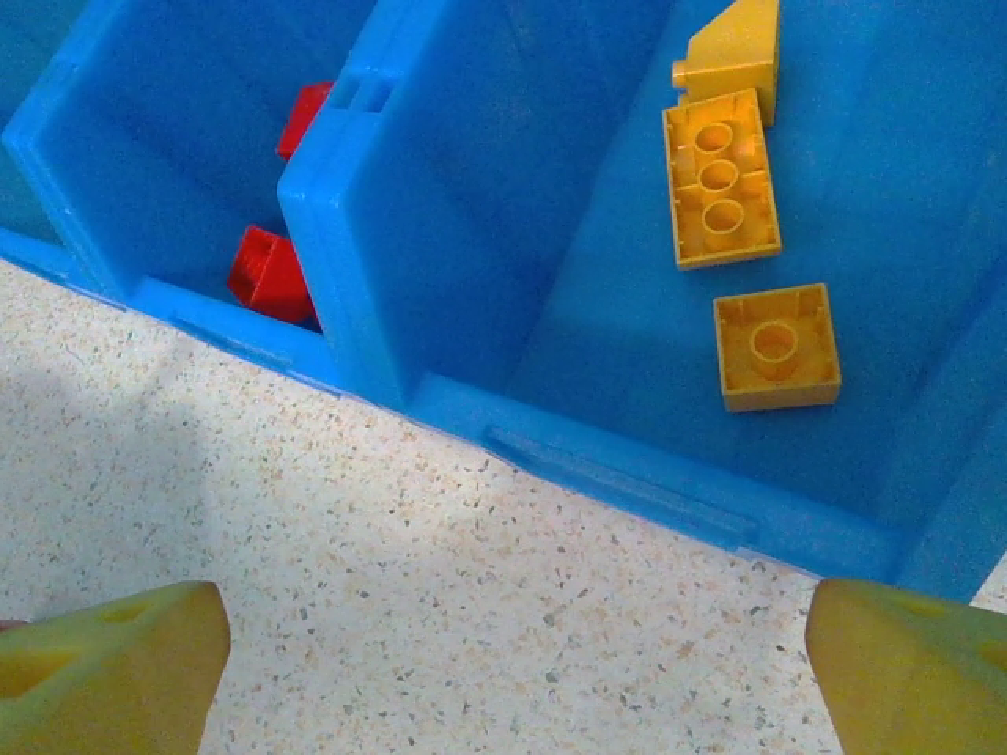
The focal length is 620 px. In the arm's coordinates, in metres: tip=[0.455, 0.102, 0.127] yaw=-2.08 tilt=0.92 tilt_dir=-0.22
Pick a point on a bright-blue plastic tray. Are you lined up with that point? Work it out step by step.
Bright-blue plastic tray: pixel (474, 187)
Where the gripper would land if it went straight down: (644, 630)
Gap right in the image: about -0.027 m
Gap up in the image: about 0.122 m
Image right, in the arm's axes = (cos(yaw), sin(yaw)) = (cos(-2.08), sin(-2.08)) = (-0.487, -0.873)
Image up, in the arm's axes = (-sin(yaw), cos(yaw)) = (0.873, -0.487)
Move = gap right * image right + gap up * image up = -0.027 * (-0.487, -0.873) + 0.122 * (0.873, -0.487) = (0.120, -0.036) m
Target = tip + move = (0.455, 0.102) + (0.120, -0.036) = (0.575, 0.066) m
Length of the move = sqrt(0.120^2 + (-0.036)^2) = 0.125 m
Lined up (within 0.02 m)? 0.125 >= 0.02, so no
